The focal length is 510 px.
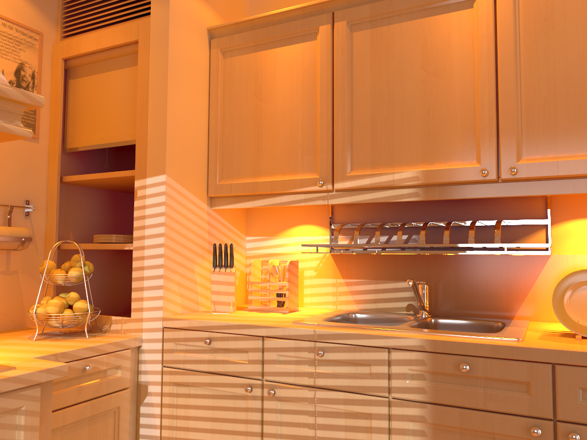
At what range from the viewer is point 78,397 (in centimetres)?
174

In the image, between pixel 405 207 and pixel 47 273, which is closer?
pixel 47 273

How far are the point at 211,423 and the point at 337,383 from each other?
1.77ft

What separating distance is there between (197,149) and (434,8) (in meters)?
1.09

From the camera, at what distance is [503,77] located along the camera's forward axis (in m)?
1.71

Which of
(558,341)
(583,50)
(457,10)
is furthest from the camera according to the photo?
(457,10)

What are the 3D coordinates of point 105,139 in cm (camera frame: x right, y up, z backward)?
(-84, 36, -227)

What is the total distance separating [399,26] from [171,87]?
922mm

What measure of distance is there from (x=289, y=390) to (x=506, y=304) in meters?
0.91

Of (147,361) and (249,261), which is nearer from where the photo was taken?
(147,361)

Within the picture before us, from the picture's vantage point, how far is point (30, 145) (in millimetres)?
2256

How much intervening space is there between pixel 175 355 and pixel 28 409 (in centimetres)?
60

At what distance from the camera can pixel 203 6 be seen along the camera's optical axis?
226 centimetres

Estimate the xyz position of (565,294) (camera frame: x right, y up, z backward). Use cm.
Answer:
(84, -23, -157)

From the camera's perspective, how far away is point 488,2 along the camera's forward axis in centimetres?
175

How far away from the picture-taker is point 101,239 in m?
2.22

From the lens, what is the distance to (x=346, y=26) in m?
1.99

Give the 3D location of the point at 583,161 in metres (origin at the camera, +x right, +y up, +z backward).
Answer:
(0.90, 0.18, -1.59)

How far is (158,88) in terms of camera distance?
80.9 inches

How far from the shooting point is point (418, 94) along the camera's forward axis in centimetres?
185

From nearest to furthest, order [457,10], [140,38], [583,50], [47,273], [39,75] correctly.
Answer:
1. [583,50]
2. [457,10]
3. [47,273]
4. [140,38]
5. [39,75]

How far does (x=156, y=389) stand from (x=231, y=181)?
35.1 inches

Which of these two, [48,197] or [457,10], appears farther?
[48,197]
